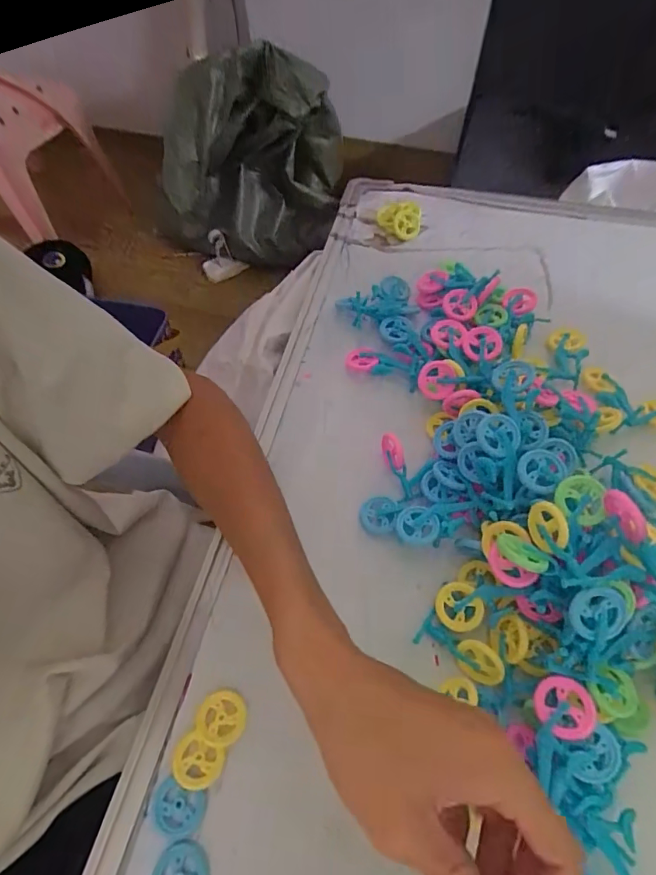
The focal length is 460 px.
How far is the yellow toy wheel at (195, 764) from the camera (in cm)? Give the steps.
Opposite edges: (210, 743), (182, 788)
Real span ≈ 3.1 cm
Span in the image = √((210 - 182)² + (788 - 743)²) = 53 px
Depth = focal length · real span / span in the image = 460 · 3.1 / 53 = 26.9 cm
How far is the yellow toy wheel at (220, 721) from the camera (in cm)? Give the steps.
Opposite edges: (223, 688), (223, 747)
Real span ≈ 3.6 cm
Span in the image = 747 - 688 = 59 px
Depth = focal length · real span / span in the image = 460 · 3.6 / 59 = 28.1 cm
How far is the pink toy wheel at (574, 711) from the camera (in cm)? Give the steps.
Opposite edges: (565, 676), (565, 741)
Real span ≈ 3.5 cm
Span in the image = 741 - 676 = 65 px
Depth = focal length · real span / span in the image = 460 · 3.5 / 65 = 24.8 cm
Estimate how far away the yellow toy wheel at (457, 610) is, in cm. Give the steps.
Opposite edges: (458, 580), (458, 633)
Real span ≈ 3.4 cm
Span in the image = 633 - 580 = 53 px
Depth = focal length · real span / span in the image = 460 · 3.4 / 53 = 29.5 cm
